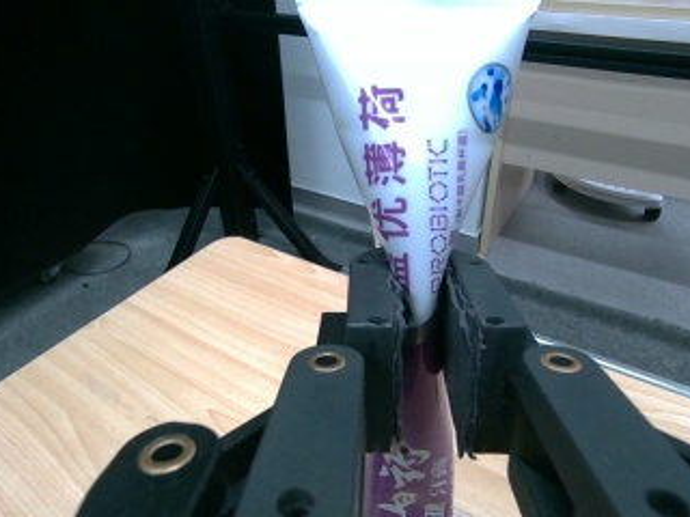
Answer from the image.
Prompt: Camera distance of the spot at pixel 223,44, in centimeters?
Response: 117.6 cm or so.

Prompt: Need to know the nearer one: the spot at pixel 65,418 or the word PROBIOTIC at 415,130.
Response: Going with the word PROBIOTIC at 415,130.

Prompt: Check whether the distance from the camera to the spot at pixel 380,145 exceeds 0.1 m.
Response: No.

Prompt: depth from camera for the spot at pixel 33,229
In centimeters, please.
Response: About 131.3 cm.

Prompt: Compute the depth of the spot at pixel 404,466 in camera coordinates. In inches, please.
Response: The spot at pixel 404,466 sits about 4.1 in away.

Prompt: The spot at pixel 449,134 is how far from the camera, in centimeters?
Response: Around 7.8 cm.

